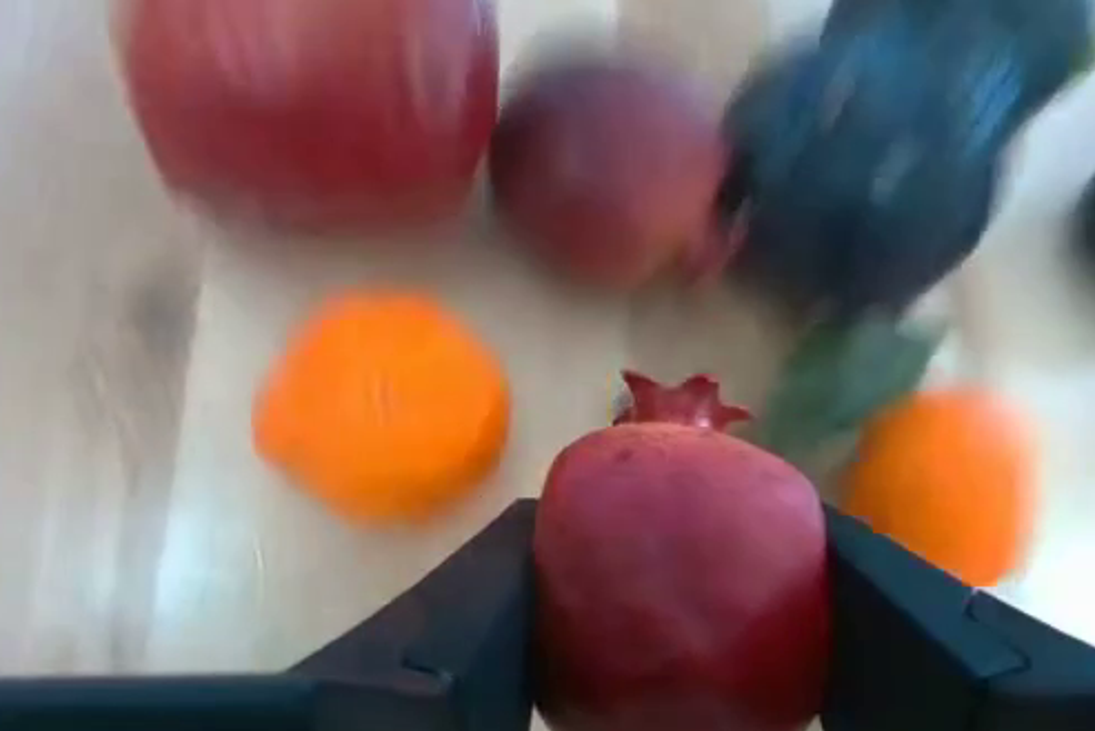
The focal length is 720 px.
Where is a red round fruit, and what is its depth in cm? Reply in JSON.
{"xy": [609, 156], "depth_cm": 14.2}
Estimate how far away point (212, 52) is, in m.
0.109
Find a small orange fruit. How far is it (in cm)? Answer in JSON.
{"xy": [380, 412], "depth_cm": 12.3}
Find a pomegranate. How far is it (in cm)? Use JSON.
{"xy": [318, 101], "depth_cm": 11.3}
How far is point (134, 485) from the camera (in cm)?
13.8
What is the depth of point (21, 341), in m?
0.139
